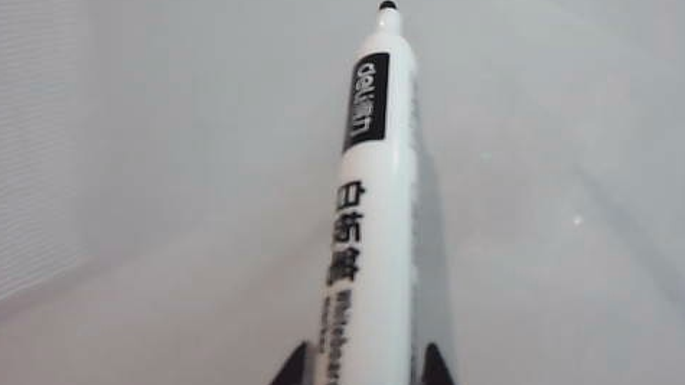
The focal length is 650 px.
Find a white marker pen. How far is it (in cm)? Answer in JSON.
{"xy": [364, 205], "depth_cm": 11.1}
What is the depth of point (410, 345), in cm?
9.8
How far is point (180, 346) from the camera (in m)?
0.299
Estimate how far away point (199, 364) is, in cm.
29.5
